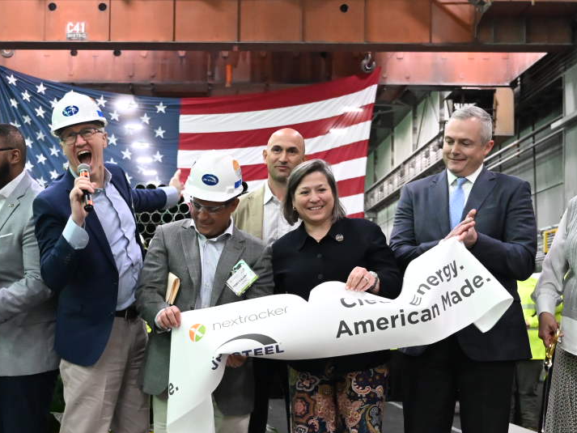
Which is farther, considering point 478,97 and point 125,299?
point 478,97

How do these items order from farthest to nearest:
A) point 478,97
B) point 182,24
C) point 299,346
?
1. point 478,97
2. point 182,24
3. point 299,346

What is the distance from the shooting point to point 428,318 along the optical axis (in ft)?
9.36

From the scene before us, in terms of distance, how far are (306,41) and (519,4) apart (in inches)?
107

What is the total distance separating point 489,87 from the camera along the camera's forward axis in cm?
1257

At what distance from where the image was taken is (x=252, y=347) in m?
2.75

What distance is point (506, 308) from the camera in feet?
9.59

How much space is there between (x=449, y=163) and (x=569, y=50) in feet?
32.9

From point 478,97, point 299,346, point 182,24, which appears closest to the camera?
point 299,346

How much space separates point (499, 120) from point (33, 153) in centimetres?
813

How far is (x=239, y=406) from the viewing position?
9.69 feet

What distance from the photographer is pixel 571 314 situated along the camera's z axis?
3072mm

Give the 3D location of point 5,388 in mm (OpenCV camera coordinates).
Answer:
(-1127, 684, 3068)

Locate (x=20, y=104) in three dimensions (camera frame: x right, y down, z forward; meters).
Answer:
(-2.79, -1.17, 8.28)

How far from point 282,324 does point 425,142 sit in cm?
1599

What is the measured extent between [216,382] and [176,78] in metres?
9.68

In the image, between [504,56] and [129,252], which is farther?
[504,56]

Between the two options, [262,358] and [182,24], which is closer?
[262,358]

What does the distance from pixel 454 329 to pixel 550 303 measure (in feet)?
1.56

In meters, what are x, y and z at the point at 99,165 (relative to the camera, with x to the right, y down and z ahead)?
(-0.73, -0.20, 3.07)

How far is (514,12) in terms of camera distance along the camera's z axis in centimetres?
1138

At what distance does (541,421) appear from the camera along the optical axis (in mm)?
3169

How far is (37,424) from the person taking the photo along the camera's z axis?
3.09 m
